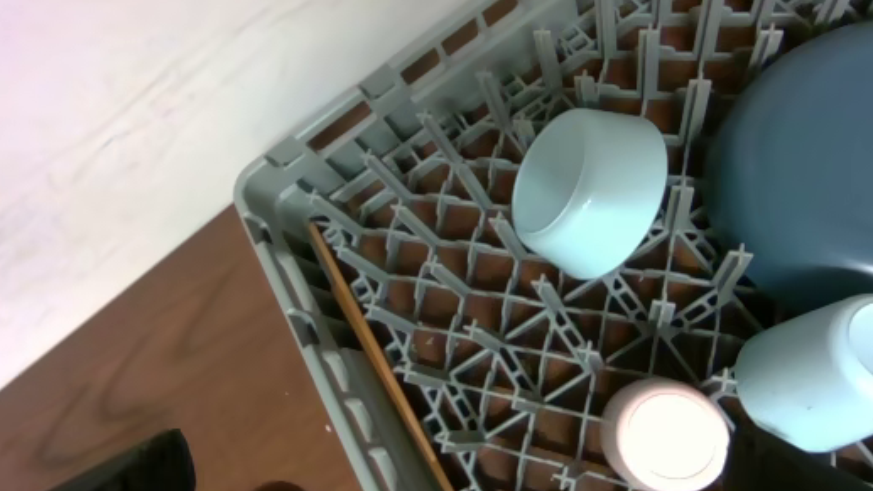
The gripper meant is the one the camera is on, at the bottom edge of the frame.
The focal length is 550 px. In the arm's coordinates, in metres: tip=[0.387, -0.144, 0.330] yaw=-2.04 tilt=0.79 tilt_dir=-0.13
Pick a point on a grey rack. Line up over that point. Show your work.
Grey rack: at (647, 43)
Going straight down, the gripper lands at: (594, 456)
Gap right in the image ≈ 0.062 m
Gap up in the image ≈ 0.276 m
Image right, in the arm's axes = (cos(yaw), sin(yaw)) = (cos(-2.04), sin(-2.04)) = (-0.452, -0.892)
Image up, in the arm's axes = (-sin(yaw), cos(yaw)) = (0.892, -0.452)
Move = gap right × image right + gap up × image up = 0.062 × (-0.452, -0.892) + 0.276 × (0.892, -0.452) = (0.218, -0.180) m
New position = tip + move = (0.387, -0.144) + (0.218, -0.180) = (0.605, -0.324) m
Distance to move = √(0.218² + (-0.180)²) = 0.283 m
Lined up before the move (within 0.02 m)? 0.283 ≥ 0.02, so no
